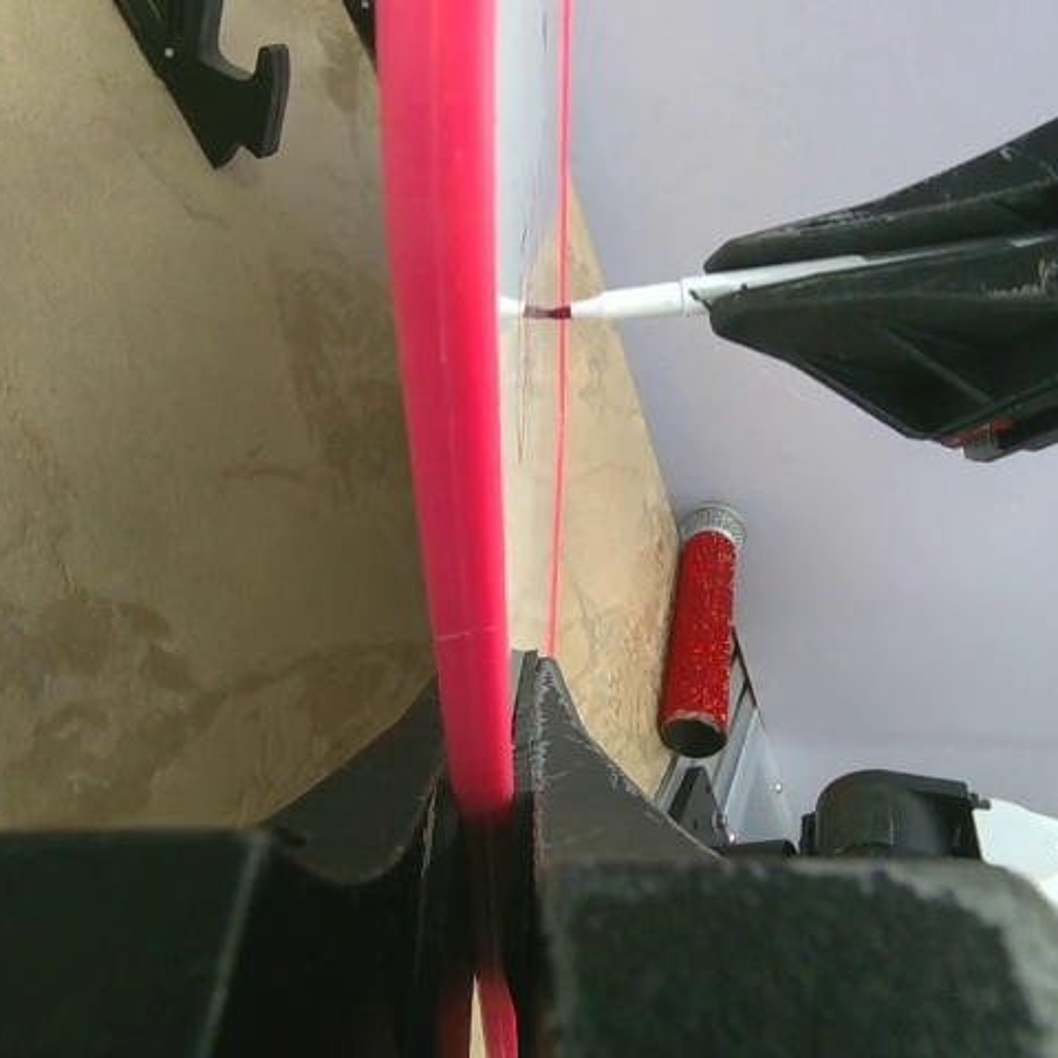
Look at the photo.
The marker at column 691, row 296 to the red glittery tube at column 695, row 715, how far? Use mm. Return JSON. -> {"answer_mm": 338}
How wide do my fingers need to spread to hold the red glittery tube? Use mm. Return JSON. -> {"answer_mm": 40}
Give me the range from the camera to the red glittery tube. Use mm. Return JSON. -> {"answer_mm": 510}
